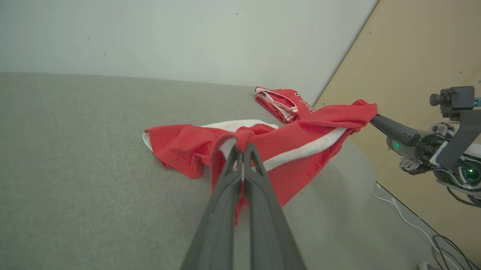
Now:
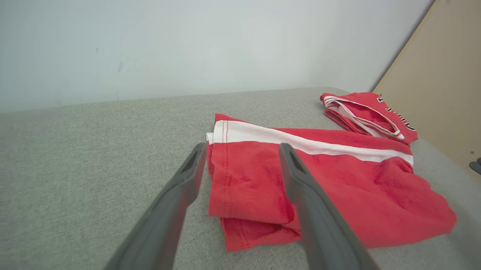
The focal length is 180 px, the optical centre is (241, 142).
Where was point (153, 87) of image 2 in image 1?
[131, 74]
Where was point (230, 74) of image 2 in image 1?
[194, 71]
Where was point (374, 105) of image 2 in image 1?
[290, 96]
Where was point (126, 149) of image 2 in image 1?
[113, 96]
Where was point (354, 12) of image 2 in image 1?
[291, 35]
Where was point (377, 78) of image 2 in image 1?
[320, 89]
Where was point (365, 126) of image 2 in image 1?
[278, 107]
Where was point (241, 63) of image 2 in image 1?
[202, 64]
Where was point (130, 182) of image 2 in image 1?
[115, 109]
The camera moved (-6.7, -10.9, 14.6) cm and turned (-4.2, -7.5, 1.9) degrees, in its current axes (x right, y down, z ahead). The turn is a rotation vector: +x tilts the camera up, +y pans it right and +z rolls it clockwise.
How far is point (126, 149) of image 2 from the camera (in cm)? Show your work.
In image 1: (113, 96)
Lens distortion: small
Corrected for the turn = (113, 96) rotated by (4.2, 7.5, -1.9) degrees = (142, 90)
Parallax in y = 90 − 149 = -59 px
Pixels from centre = 90 − 142 = -52 px
Depth = (focal length × move down − pixels from centre × move ahead) / parallax = (180 × (-10.9) − (-52) × 14.6) / (-59) = (-1962 − (-759.2)) / (-59) = -1202.8 / (-59) = 20.4 cm
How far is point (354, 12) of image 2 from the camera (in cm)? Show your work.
In image 1: (291, 35)
Lens distortion: too large to triangulate
Depth by eye ≈ 56.9 cm
